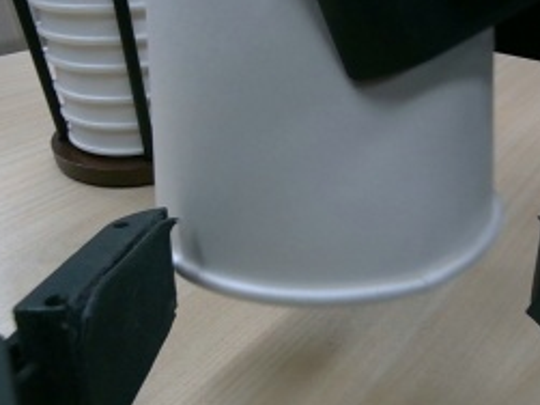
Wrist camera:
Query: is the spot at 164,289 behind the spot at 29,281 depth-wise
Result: Nope
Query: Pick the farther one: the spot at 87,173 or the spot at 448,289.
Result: spot at 87,173
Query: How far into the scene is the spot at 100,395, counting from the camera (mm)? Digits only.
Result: 70
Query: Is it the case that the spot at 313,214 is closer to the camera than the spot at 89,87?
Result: Yep
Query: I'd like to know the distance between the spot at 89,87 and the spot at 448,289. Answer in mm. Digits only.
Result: 198
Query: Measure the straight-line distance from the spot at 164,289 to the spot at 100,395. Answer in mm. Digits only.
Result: 24
